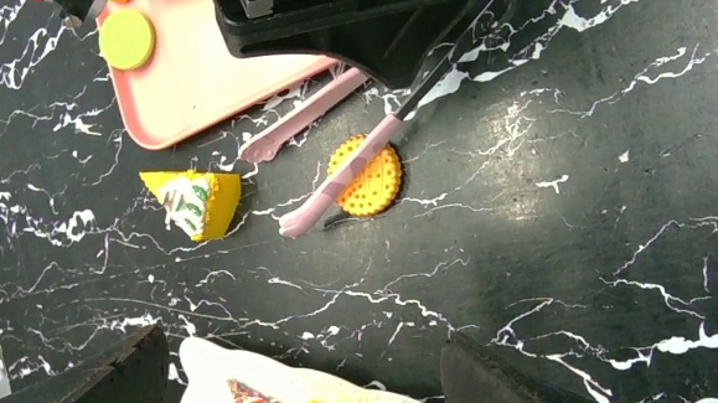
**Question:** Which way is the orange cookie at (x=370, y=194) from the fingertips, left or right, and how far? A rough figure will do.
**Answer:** 0.04 metres right

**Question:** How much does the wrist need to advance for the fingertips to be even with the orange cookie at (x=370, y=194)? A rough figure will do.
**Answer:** 0.16 metres

